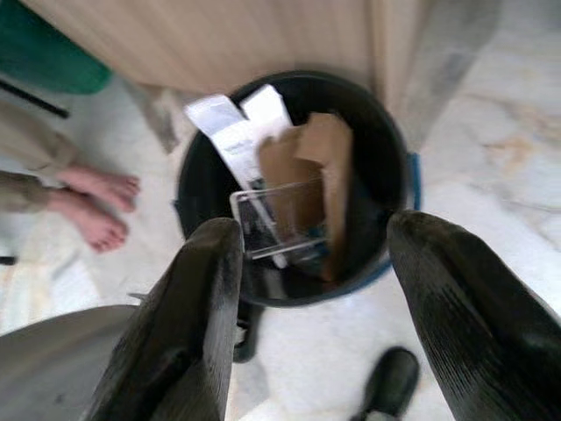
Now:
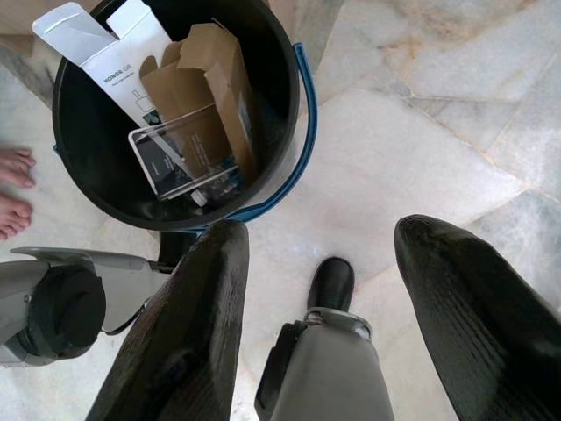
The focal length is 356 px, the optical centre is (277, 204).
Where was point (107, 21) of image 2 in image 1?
[240, 103]
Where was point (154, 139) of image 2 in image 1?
[253, 202]
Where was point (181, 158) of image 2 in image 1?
[273, 222]
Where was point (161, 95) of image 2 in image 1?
[270, 167]
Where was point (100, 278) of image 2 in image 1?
hidden
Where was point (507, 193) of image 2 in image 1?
out of view
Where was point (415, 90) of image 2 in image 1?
[517, 195]
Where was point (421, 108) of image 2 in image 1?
[521, 214]
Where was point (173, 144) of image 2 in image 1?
[269, 208]
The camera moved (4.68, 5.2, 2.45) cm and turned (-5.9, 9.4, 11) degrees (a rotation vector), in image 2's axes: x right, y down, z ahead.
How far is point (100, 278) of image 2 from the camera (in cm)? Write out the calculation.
Same point in image 1: hidden, so can't triangulate
Estimated depth ≈ 34.5 cm
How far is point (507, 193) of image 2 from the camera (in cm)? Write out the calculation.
Same point in image 1: out of view, so can't triangulate
Estimated depth ≈ 59.5 cm
